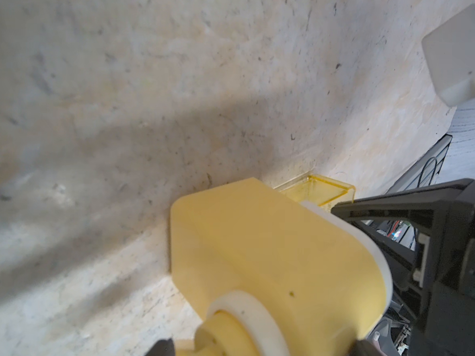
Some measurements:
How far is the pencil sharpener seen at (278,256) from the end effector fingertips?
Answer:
Something like 0.031 metres.
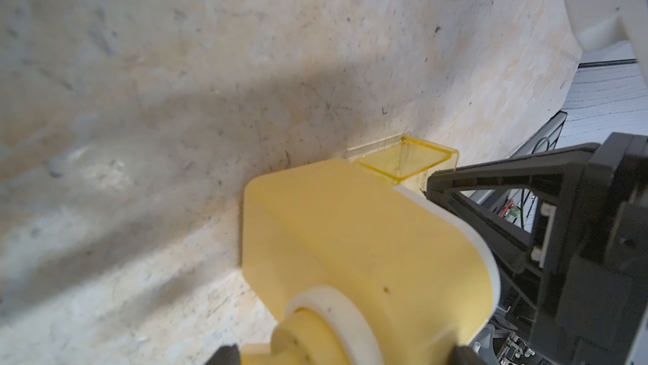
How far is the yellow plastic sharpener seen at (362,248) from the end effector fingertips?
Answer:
Something like 0.030 metres.
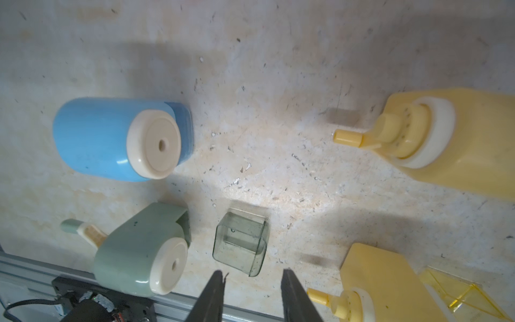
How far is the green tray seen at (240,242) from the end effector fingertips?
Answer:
Something like 0.130 metres.
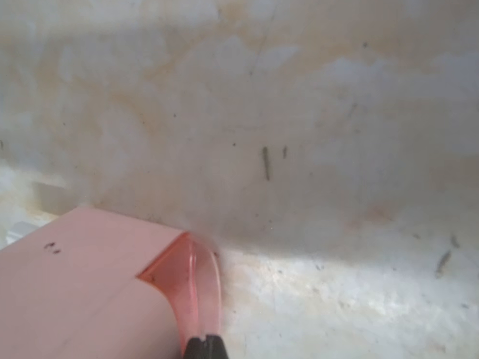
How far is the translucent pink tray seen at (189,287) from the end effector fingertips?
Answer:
Something like 0.025 metres.
